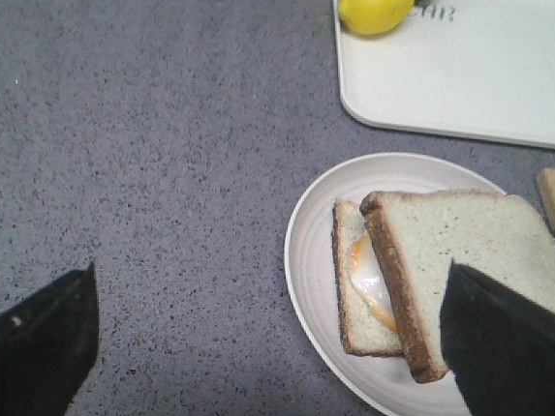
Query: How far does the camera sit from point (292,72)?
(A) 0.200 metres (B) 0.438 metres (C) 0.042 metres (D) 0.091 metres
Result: (B)
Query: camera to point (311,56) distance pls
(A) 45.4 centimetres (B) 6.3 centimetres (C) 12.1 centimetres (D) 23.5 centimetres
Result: (A)
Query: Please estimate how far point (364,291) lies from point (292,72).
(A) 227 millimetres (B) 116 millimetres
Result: (A)
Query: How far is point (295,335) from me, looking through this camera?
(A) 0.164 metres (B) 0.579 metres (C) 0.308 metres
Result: (C)
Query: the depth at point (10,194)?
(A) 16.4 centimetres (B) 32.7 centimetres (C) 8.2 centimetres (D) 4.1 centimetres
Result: (B)
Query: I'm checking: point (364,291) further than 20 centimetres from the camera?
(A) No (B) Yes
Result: (B)
